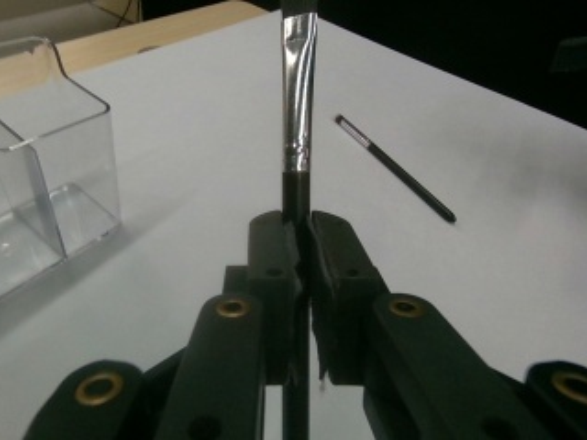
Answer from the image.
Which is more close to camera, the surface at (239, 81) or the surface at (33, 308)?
Going with the surface at (33, 308).
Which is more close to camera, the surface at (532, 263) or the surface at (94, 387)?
Going with the surface at (94, 387).
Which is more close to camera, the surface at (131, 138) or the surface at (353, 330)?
Going with the surface at (353, 330).
